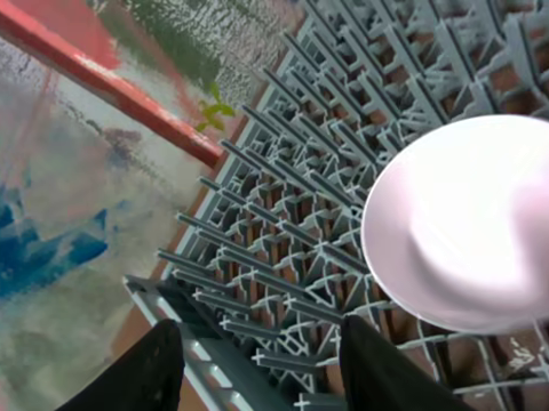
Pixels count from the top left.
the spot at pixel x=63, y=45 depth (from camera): 44.2 centimetres
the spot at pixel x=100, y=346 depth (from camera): 61.4 centimetres
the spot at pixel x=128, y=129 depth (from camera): 52.5 centimetres
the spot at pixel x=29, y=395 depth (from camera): 56.7 centimetres
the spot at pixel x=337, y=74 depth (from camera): 47.4 centimetres
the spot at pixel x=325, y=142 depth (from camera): 43.9 centimetres
